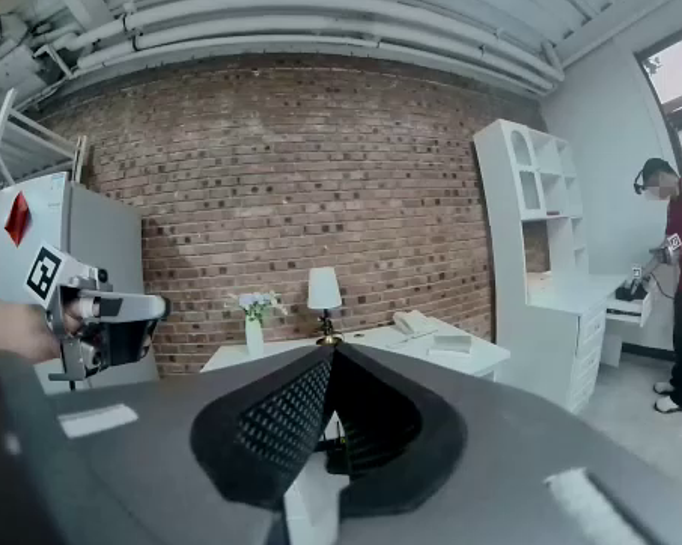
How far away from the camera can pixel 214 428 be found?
0.160 ft

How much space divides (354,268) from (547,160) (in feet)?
5.408

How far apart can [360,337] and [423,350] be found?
346 millimetres

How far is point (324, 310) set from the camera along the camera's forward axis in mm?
1083

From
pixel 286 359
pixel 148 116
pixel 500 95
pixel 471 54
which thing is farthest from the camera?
pixel 500 95

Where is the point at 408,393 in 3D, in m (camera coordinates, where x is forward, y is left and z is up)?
(0.068, -0.021, -0.039)

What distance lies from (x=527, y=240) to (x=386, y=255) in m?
1.274

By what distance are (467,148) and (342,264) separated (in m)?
1.234

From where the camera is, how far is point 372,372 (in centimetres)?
8.4

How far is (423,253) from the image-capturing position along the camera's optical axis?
4.388ft

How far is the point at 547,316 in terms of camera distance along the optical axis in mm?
1020

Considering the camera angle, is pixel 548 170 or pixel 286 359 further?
pixel 548 170

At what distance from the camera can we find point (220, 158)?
1062mm

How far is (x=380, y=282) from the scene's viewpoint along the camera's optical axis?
1.297 m

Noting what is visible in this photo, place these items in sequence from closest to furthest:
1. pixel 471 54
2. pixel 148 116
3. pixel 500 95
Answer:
pixel 148 116 → pixel 471 54 → pixel 500 95

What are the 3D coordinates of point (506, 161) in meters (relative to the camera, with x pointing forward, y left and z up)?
(1.090, -1.015, 0.637)

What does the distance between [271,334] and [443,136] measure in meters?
1.668

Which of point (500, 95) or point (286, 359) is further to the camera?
point (500, 95)

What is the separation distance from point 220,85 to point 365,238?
131.1cm

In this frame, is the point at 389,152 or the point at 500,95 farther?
the point at 500,95

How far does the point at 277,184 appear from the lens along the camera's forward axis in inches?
44.82

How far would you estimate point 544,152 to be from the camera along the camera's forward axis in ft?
3.928

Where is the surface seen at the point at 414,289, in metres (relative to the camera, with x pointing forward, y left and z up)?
(1.345, -0.442, -0.110)
